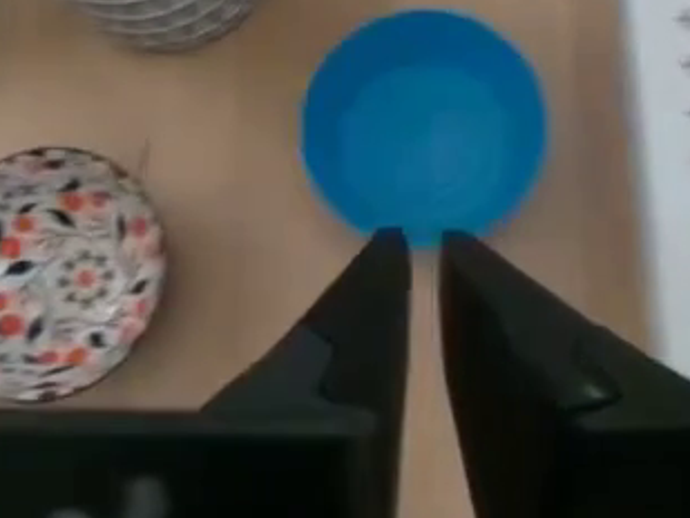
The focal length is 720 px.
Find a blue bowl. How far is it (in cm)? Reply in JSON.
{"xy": [420, 121], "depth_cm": 40.0}
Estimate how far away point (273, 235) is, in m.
0.394
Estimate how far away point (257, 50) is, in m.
0.424
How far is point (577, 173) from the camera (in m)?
0.385
